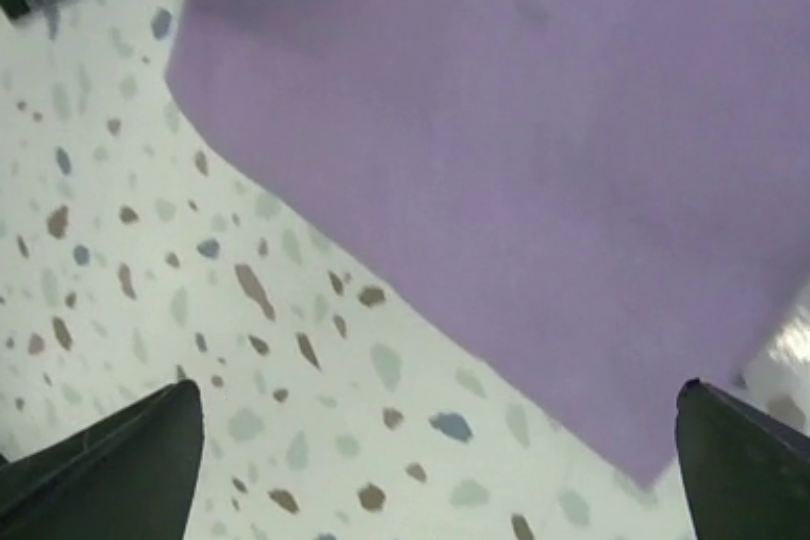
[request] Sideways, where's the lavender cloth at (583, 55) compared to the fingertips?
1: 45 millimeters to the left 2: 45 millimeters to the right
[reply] 2
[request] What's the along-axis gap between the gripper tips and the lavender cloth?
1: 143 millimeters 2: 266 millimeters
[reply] 1
